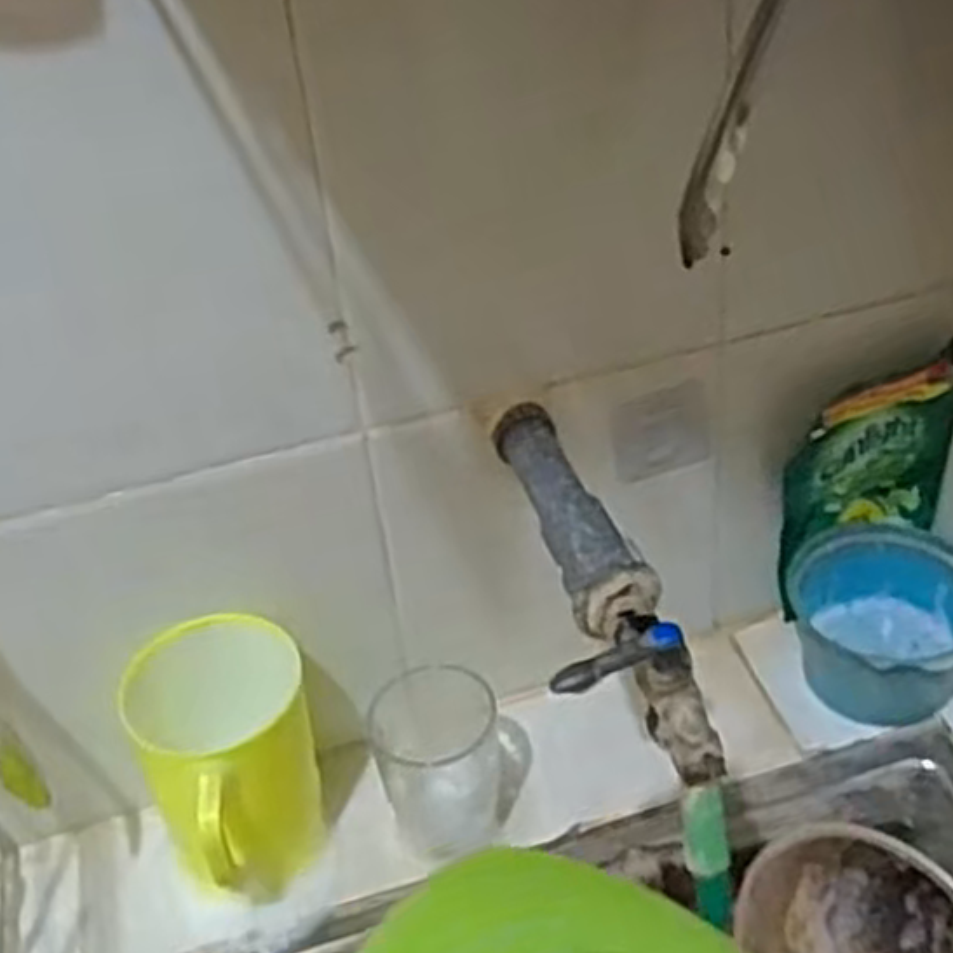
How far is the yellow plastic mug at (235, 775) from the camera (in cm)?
63.2
